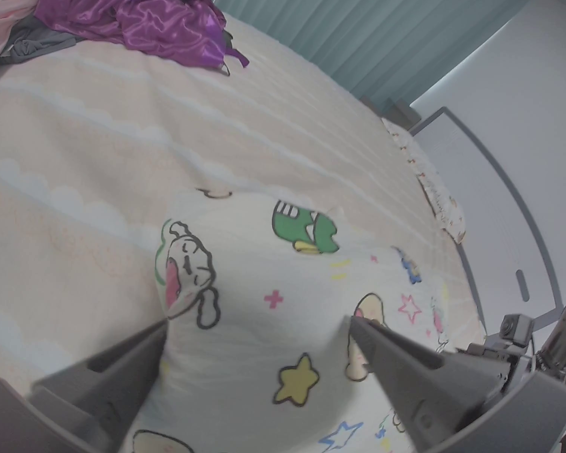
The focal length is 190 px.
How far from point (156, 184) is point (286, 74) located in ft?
1.568

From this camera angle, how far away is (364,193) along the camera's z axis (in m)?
0.293

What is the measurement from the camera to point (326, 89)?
1.980 ft

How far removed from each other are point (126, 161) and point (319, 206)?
174mm

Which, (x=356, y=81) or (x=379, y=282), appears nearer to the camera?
(x=379, y=282)

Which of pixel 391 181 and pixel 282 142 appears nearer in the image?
pixel 282 142

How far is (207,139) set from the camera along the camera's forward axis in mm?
155

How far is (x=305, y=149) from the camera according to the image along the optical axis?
0.816 feet

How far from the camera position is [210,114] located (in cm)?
17.3

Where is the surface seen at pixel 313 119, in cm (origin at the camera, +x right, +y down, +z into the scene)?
(6.0, -19.7, 33.3)

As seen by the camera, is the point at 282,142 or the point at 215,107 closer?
the point at 215,107

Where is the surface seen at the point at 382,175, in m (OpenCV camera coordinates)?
(0.231, -0.116, 0.420)

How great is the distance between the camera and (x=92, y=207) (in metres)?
0.078

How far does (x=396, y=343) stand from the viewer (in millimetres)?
65

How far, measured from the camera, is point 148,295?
0.080 meters

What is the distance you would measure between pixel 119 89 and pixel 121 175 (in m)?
0.109

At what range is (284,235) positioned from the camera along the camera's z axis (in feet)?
0.347

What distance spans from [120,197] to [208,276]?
0.076 m

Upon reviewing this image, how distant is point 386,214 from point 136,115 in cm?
36.4

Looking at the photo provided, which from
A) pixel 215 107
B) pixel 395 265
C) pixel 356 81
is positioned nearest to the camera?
pixel 395 265

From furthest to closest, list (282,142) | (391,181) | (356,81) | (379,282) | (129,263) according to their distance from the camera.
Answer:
(356,81), (391,181), (282,142), (379,282), (129,263)

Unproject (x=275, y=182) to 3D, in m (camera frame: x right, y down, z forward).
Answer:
(-0.006, -0.041, 0.179)

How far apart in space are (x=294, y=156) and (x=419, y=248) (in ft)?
1.097
